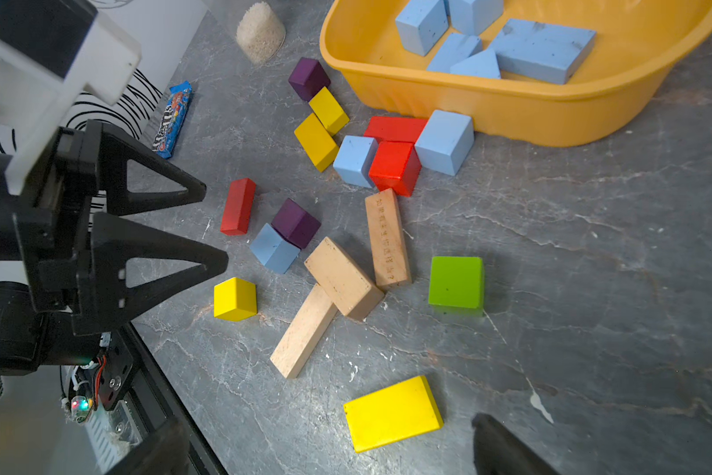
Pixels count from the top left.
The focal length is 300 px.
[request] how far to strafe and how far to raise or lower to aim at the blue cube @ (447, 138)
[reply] 8cm right; 7cm up.
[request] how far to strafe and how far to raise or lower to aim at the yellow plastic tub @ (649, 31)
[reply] 21cm right; 13cm up.
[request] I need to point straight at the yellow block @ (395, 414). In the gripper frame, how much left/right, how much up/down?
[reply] 4cm right; 8cm down.
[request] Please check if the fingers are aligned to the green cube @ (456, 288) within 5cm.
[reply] No.
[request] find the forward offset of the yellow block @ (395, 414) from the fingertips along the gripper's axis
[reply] 7cm.
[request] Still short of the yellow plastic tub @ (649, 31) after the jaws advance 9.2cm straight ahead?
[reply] Yes.
